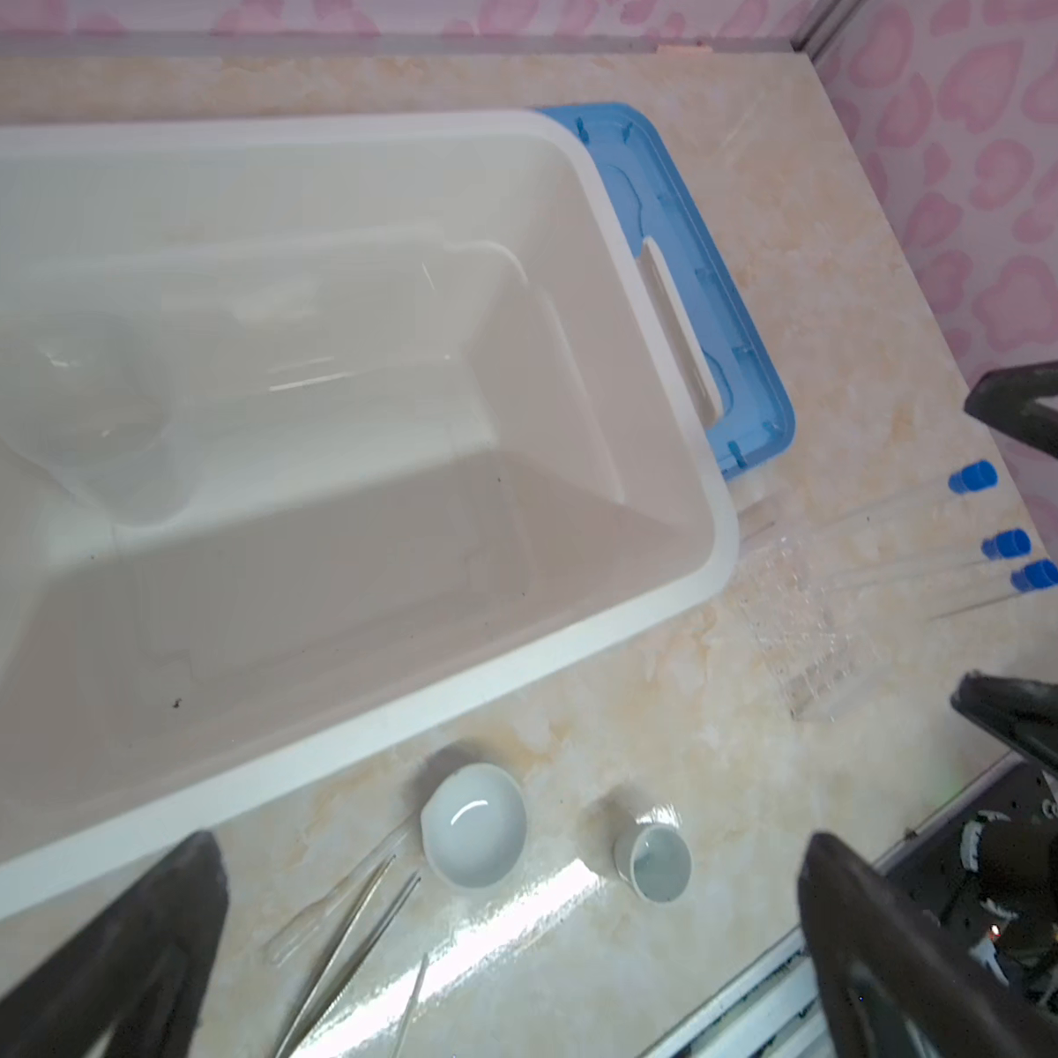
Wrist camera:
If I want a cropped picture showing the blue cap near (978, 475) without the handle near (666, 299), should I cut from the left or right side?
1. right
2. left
2
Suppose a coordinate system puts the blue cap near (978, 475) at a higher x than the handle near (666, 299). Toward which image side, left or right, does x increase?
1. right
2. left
1
